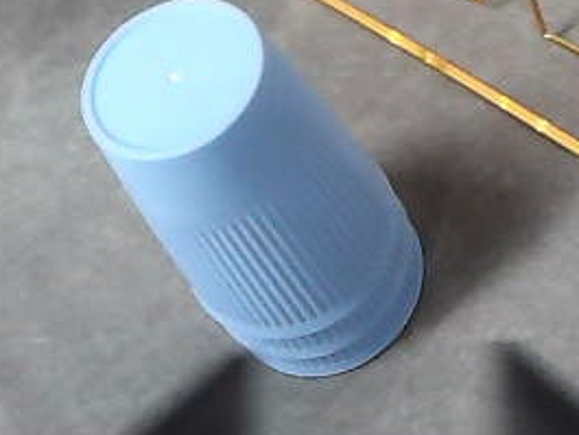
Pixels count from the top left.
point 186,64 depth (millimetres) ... 286
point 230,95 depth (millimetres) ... 276
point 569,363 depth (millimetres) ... 358
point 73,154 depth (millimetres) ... 484
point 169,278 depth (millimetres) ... 433
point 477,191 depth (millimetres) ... 402
